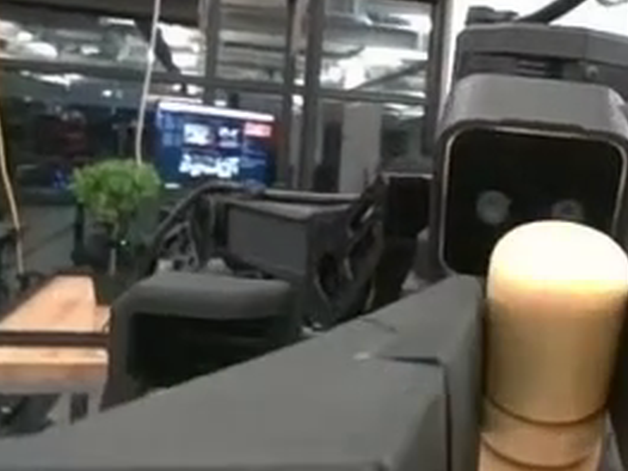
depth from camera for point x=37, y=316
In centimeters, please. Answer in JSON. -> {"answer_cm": 215.4}
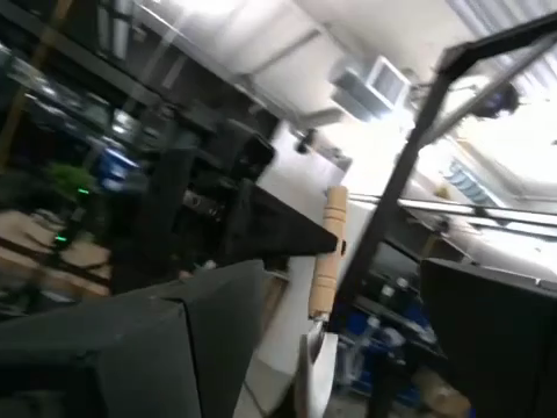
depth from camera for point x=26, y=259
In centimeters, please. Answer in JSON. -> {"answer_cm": 162.7}
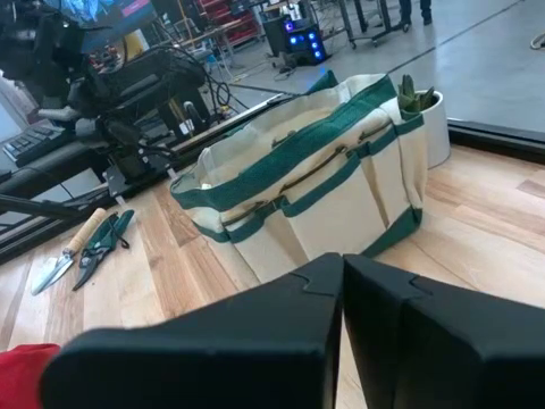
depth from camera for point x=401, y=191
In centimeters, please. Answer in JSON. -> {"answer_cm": 31.2}
